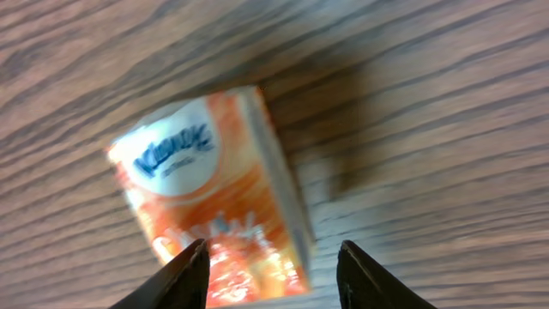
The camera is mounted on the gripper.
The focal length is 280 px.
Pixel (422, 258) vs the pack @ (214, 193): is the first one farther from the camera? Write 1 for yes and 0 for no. 1
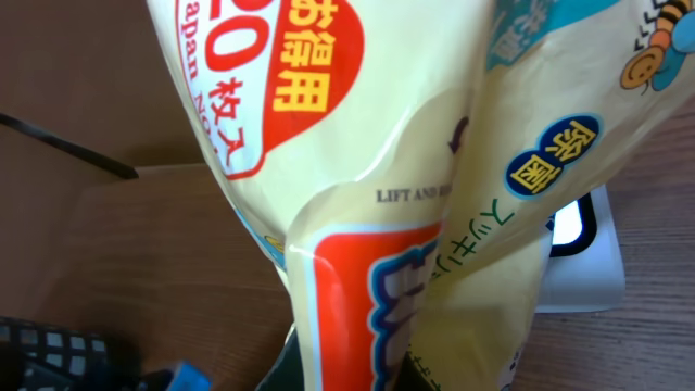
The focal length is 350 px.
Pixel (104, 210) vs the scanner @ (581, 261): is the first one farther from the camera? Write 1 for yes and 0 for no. 1
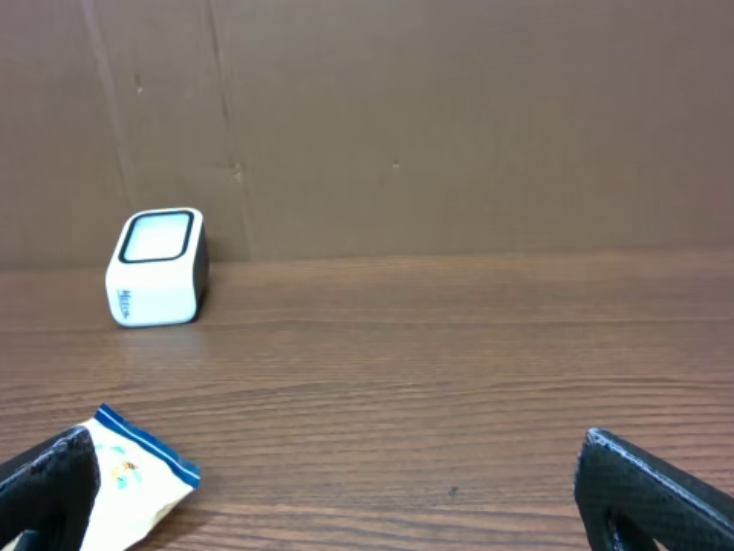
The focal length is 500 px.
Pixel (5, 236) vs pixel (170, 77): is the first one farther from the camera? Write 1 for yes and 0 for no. 1
